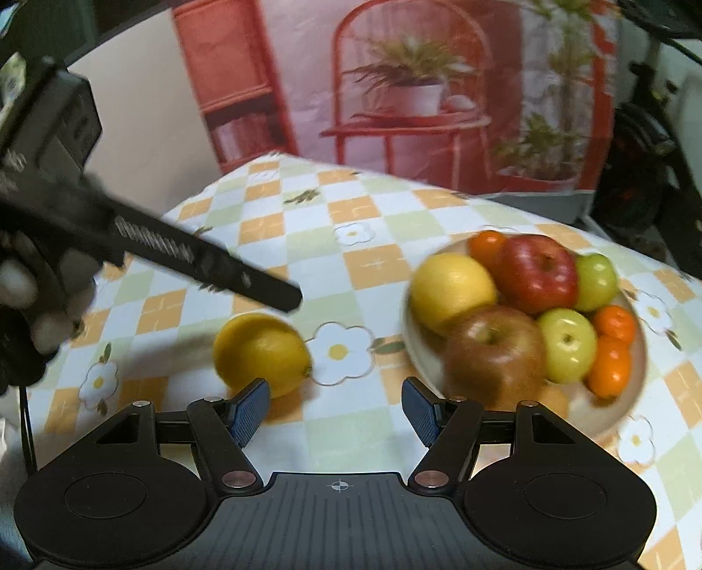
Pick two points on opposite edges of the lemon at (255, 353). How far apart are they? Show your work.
True size: about 6.1 cm
Opposite edges: (213, 346), (311, 363)
Apparent size = sqrt((311 - 213)^2 + (363 - 346)^2) = 99 px
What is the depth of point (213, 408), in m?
0.089
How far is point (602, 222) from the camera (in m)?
0.942
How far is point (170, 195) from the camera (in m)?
1.113
